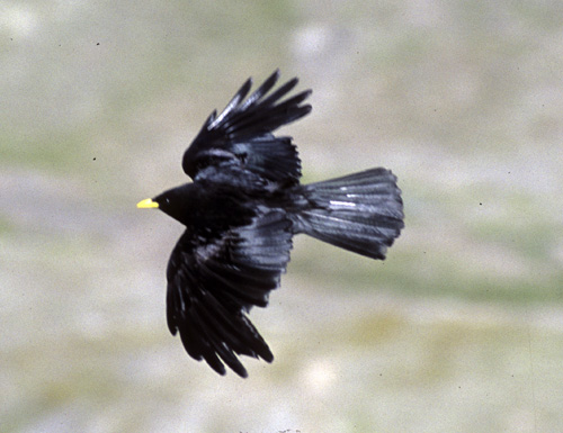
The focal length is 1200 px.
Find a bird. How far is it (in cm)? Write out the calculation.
Location: (257, 220)
Edge pixels: (187, 351), (311, 92)
Apparent size = sqrt((311 - 187)^2 + (351 - 92)^2) = 287 px
Real size: about 41.0 cm
Depth = focal length * real size / apparent size = 1200 * 41.0 / 287 = 171.4 cm
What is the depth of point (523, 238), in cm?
189.5
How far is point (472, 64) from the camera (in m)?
1.953
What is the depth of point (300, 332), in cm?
180.5
